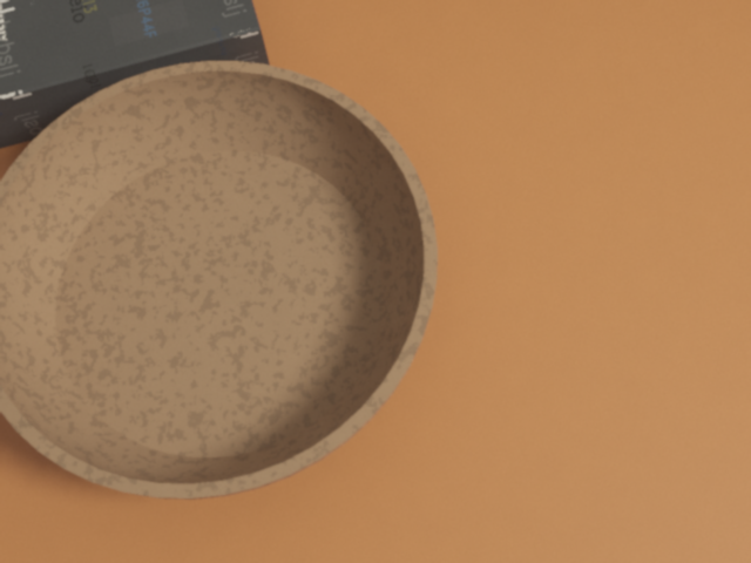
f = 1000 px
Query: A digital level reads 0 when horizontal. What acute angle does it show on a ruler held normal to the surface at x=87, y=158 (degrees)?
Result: 28°.
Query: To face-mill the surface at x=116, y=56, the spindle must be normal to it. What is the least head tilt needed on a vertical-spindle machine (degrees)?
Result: 0°.
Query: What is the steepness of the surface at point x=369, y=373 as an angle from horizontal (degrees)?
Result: 54°.
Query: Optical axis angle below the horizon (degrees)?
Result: 67°.
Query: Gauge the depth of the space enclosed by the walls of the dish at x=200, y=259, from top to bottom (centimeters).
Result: 2.6 cm.
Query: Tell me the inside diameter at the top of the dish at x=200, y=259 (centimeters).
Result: 12.4 cm.
